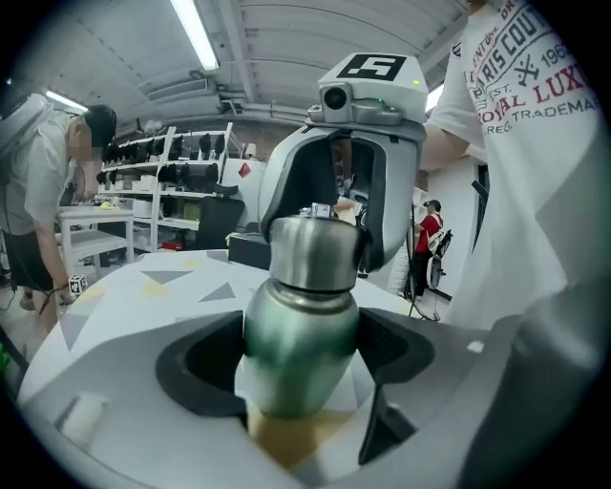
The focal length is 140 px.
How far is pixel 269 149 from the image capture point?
2172 millimetres

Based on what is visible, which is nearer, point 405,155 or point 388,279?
point 405,155

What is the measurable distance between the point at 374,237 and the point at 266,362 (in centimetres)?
8.8

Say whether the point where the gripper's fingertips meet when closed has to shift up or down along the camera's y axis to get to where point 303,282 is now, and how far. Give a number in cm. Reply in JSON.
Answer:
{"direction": "up", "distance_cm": 3.4}

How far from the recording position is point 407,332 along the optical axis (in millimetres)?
52

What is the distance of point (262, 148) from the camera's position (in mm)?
2154

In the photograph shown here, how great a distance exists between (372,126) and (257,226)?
885mm

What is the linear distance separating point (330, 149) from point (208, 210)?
172.9 centimetres

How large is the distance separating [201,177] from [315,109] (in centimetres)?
225.6

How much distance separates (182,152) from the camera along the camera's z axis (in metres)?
1.44

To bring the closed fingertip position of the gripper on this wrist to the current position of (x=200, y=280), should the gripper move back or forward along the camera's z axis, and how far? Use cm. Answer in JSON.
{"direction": "forward", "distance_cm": 13.0}

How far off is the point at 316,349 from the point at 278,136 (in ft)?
9.33

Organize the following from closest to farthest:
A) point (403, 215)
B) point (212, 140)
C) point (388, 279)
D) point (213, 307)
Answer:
point (403, 215) < point (213, 307) < point (212, 140) < point (388, 279)

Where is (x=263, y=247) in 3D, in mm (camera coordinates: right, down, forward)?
(-96, 16, 357)

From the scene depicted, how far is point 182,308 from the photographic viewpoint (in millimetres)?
153

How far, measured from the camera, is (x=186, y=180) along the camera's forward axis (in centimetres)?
154.1

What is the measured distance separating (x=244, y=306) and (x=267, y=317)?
161 millimetres

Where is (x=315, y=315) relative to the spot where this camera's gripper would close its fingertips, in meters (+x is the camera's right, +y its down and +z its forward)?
(-0.001, -0.017, -0.045)

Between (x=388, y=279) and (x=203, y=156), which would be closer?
(x=203, y=156)

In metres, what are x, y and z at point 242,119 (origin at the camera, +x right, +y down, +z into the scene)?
(-1.054, -2.145, 1.976)

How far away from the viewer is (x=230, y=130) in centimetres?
147.2

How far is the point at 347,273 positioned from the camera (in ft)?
0.22

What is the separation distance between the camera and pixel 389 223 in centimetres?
6.2

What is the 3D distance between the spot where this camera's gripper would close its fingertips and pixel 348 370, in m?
0.09

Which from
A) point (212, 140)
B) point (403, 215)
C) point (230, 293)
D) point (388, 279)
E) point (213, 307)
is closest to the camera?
point (403, 215)

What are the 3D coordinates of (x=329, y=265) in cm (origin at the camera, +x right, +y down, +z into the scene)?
(1.3, 1.1, 6.5)

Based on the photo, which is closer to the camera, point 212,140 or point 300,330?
point 300,330
